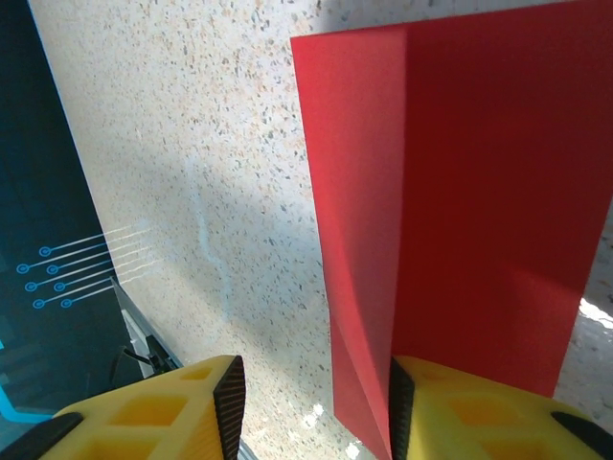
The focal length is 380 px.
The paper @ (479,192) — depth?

Roughly 9.6 cm from the viewpoint.

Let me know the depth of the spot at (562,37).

Close to 7.6 cm.

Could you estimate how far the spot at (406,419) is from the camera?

The depth is 7.5 cm.

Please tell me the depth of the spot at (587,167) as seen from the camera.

Close to 8.2 cm.

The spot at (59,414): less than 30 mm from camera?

No.

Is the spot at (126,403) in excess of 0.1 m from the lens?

No.

